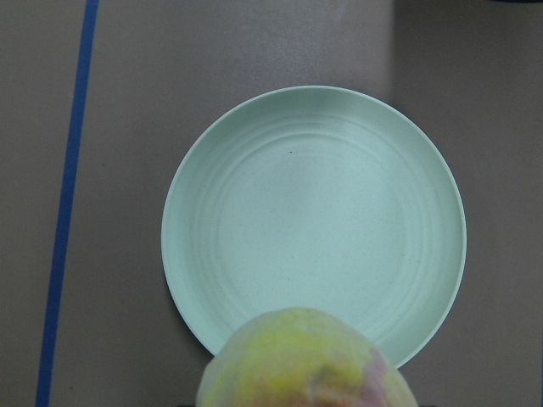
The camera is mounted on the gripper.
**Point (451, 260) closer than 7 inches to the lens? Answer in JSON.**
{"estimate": false}

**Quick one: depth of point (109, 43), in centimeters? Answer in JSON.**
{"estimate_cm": 32}

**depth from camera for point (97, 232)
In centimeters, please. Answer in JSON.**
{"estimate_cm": 31}

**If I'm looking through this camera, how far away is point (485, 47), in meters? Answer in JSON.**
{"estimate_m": 0.34}

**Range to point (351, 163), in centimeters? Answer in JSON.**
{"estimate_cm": 32}

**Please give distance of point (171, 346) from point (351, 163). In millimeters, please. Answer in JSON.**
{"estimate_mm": 206}

